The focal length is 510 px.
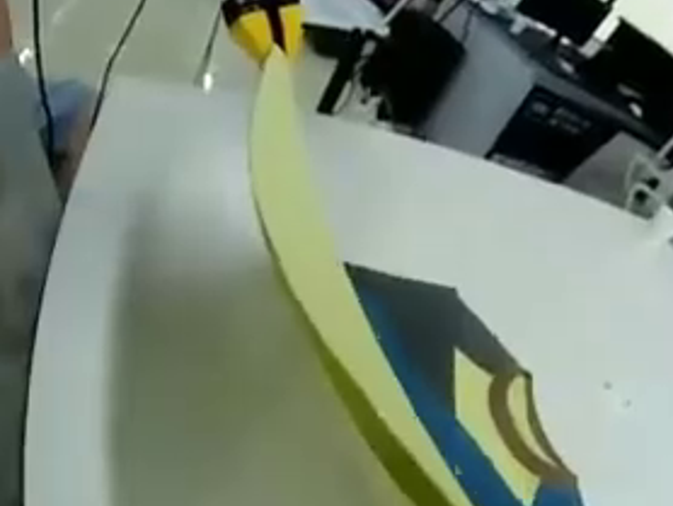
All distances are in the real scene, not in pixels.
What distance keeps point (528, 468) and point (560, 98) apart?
84.63 inches

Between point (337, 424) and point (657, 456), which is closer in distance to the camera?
point (337, 424)

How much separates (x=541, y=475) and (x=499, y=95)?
2.191m

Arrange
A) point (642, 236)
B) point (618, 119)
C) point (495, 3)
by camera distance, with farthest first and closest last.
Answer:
point (495, 3) > point (618, 119) > point (642, 236)

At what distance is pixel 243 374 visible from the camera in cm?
38.0

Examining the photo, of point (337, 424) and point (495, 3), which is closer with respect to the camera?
point (337, 424)

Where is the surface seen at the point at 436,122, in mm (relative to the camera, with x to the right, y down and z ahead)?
(517, -719, 2704)

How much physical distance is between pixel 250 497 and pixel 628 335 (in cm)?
57.8

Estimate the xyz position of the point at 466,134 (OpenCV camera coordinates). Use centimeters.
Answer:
(62.5, -60.7, 248.1)

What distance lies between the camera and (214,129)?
62.1 centimetres

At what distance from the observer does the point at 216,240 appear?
47.9 cm

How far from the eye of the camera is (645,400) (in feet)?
1.761

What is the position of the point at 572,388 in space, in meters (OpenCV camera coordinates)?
(0.255, 0.148, 0.502)

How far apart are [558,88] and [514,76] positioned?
214 mm

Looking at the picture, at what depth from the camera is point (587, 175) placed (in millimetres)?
2392

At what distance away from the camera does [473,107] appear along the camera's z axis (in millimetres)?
2441

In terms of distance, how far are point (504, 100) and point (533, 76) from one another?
0.659ft

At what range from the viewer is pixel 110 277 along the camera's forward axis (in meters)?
0.402

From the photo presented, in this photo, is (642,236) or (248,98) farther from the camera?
(642,236)

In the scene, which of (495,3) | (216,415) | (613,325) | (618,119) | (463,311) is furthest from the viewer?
(495,3)

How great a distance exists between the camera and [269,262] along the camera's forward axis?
0.481 m

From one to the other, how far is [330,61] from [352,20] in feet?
8.484

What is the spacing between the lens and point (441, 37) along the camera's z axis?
8.506 ft
